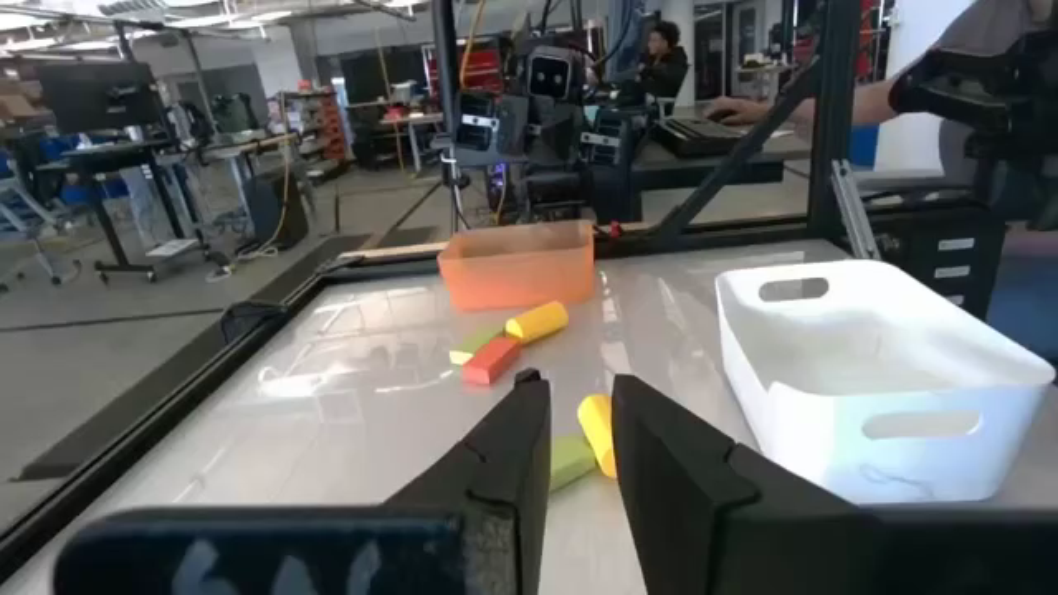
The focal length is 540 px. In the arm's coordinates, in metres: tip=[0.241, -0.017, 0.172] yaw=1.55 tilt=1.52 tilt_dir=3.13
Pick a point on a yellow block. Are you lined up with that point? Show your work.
Yellow block: pixel (541, 321)
Going straight down, the gripper lands: below the image
Error right in the image ≈ -0.022 m
Error up in the image ≈ 0.348 m
Image right, in the arm's axes = (cos(yaw), sin(yaw)) = (cos(1.55), sin(1.55)) = (0.021, 1.000)
Image up, in the arm's axes = (-sin(yaw), cos(yaw)) = (-1.000, 0.021)
Move = error right × image right + error up × image up = -0.022 × (0.021, 1.000) + 0.348 × (-1.000, 0.021) = (-0.348, -0.015) m
Target = tip + move = (0.241, -0.017) + (-0.348, -0.015) = (-0.107, -0.032) m
Length of the move = √((-0.348)² + (-0.015)²) = 0.348 m
Lined up (within 0.02 m)? 0.348 ≥ 0.02, so no
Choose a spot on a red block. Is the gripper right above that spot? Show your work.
Red block: pixel (493, 357)
Going straight down, the gripper lands: below the image
Error right in the image ≈ -0.062 m
Error up in the image ≈ 0.297 m
Image right, in the arm's axes = (cos(yaw), sin(yaw)) = (cos(1.55), sin(1.55)) = (0.021, 1.000)
Image up, in the arm's axes = (-sin(yaw), cos(yaw)) = (-1.000, 0.021)
Move = error right × image right + error up × image up = -0.062 × (0.021, 1.000) + 0.297 × (-1.000, 0.021) = (-0.298, -0.056) m
Target = tip + move = (0.241, -0.017) + (-0.298, -0.056) = (-0.057, -0.073) m
Length of the move = √((-0.298)² + (-0.056)²) = 0.303 m
Lined up (within 0.02 m)? 0.303 ≥ 0.02, so no
